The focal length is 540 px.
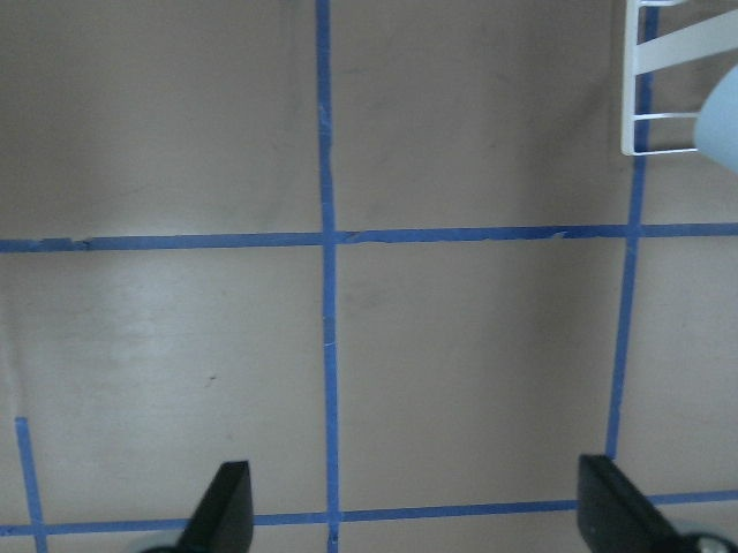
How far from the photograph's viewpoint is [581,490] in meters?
0.143

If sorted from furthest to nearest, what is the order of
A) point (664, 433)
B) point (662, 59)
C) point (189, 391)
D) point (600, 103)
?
point (664, 433)
point (189, 391)
point (600, 103)
point (662, 59)

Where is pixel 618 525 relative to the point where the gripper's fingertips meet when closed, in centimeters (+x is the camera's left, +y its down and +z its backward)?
(-4.4, -0.1, 3.9)

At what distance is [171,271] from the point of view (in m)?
0.407

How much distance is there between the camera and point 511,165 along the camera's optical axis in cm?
40.5

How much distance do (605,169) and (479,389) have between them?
0.200m

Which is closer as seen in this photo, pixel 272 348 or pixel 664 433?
pixel 272 348

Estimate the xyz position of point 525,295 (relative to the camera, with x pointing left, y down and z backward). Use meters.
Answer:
(-0.122, 0.015, -0.427)

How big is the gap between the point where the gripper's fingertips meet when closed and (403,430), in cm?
29.4

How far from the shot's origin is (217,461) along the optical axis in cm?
44.2

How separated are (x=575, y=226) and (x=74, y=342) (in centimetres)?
40.0

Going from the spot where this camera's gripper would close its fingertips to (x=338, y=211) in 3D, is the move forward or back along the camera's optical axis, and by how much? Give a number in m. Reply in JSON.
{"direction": "forward", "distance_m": 0.245}

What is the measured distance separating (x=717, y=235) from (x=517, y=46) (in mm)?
220

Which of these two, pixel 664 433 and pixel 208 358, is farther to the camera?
pixel 664 433

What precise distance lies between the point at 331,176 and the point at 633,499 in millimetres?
319

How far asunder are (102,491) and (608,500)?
1.442ft

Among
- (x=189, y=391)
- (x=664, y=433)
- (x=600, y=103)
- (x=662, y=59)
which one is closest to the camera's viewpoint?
(x=662, y=59)

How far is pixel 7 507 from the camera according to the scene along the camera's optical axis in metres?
0.440

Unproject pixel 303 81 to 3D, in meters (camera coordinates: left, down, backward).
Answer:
(0.048, -0.140, -0.384)

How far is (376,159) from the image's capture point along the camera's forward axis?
398 millimetres

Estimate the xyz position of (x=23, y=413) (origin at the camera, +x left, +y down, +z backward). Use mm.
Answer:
(277, 109, -424)

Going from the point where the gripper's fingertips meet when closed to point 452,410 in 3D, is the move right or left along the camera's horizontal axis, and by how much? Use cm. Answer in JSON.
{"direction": "right", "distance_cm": 5.6}

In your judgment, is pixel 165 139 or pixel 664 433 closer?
pixel 165 139

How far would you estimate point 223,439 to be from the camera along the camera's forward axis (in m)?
0.439

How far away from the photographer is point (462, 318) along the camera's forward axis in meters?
0.428

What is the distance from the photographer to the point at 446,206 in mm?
409

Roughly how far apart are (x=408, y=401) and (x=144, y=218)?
25.0 centimetres
